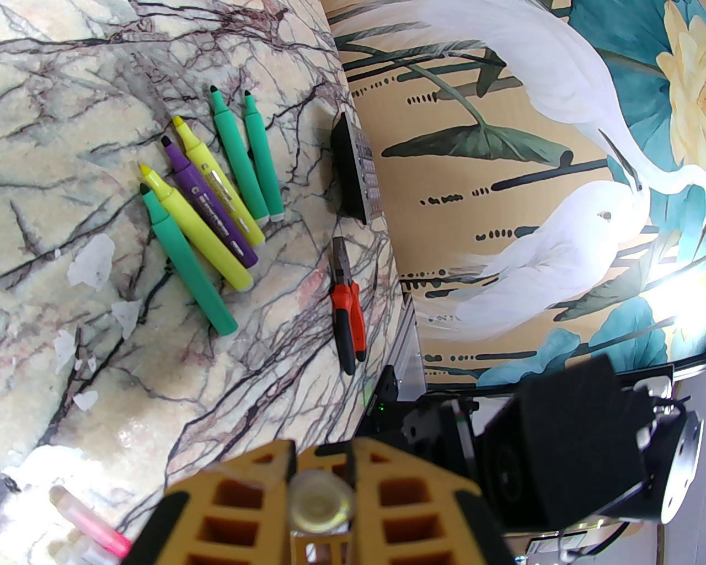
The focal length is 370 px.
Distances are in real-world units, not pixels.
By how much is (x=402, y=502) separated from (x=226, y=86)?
317mm

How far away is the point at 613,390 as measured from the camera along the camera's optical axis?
2.52 inches

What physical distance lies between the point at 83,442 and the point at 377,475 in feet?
0.544

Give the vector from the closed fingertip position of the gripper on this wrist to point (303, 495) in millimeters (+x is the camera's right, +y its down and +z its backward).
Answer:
(2, -1, 29)

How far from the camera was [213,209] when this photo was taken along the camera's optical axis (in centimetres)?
24.5

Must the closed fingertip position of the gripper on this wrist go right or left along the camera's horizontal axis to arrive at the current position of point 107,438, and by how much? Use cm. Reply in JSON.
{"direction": "left", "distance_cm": 11.3}

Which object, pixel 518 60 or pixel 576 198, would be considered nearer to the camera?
pixel 518 60

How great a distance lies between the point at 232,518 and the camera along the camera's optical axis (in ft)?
0.179

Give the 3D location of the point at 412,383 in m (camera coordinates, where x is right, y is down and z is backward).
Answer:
(0.190, 0.230, -0.718)

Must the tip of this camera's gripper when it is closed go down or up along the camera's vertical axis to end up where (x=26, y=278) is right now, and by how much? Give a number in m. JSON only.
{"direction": "up", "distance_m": 0.042}

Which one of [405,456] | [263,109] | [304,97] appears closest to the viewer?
[405,456]

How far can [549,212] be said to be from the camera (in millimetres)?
575

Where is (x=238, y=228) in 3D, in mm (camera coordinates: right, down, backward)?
(-61, -32, -271)

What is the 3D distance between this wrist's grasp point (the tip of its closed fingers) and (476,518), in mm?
54

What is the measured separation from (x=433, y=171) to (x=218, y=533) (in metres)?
0.659

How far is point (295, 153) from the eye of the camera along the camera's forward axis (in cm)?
37.9

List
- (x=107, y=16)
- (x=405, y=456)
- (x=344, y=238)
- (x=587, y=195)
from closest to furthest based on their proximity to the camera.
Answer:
1. (x=405, y=456)
2. (x=107, y=16)
3. (x=344, y=238)
4. (x=587, y=195)

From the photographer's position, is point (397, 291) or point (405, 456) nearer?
point (405, 456)

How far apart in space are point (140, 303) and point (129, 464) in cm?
9.9

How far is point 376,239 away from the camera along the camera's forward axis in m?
0.588

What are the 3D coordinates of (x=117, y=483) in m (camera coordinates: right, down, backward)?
(-0.116, 0.122, -0.159)

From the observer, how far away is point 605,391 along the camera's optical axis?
2.55 inches

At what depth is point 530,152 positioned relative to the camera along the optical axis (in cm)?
54.5

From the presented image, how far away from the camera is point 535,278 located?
0.639 m

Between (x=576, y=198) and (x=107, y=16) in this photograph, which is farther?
(x=576, y=198)

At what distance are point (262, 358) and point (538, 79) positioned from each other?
614 mm

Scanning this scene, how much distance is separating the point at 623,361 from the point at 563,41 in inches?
27.98
